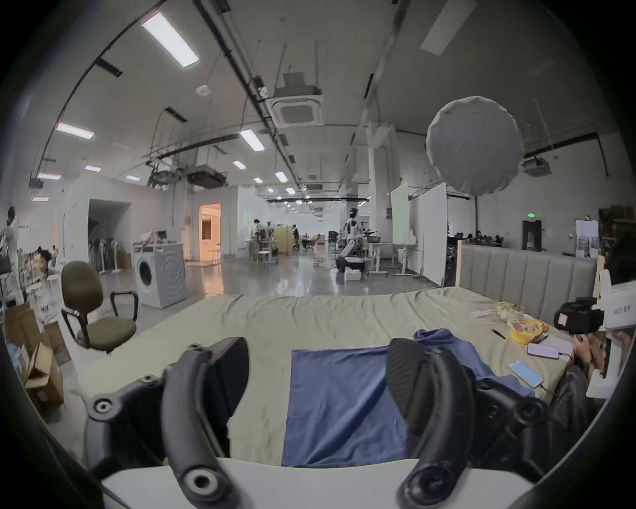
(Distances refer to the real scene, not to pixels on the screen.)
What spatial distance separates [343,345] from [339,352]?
0.060 metres

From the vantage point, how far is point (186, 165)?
579.5 cm

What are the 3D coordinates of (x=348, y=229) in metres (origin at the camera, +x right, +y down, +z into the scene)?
(0.734, -0.641, 4.559)

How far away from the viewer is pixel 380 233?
612.7 cm

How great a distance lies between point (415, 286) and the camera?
3.103m

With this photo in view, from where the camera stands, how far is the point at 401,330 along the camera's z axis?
736 millimetres

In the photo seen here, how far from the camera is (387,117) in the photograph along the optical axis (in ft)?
17.200

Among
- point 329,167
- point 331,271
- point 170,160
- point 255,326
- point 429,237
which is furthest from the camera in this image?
point 329,167

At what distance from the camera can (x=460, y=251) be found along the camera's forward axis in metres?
1.249

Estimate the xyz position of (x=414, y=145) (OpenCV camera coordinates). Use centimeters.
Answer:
(401.0, -460.4, 637.9)

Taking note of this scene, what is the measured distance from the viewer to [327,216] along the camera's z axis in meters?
8.028

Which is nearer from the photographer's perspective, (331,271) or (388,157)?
(331,271)

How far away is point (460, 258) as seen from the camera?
4.076ft

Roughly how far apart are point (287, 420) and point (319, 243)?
7.718 metres

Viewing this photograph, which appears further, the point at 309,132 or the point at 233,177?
the point at 233,177

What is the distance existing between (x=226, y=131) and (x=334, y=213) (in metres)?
5.629

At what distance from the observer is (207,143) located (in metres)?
4.306

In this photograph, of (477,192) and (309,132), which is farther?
(309,132)

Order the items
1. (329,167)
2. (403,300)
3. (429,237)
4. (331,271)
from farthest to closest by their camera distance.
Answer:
(329,167) → (331,271) → (429,237) → (403,300)

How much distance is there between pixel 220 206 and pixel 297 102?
5.611 m

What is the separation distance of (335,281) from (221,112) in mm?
6415

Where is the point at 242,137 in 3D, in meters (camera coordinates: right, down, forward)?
(-1.854, -2.903, 3.824)

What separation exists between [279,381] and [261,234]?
6.548 meters
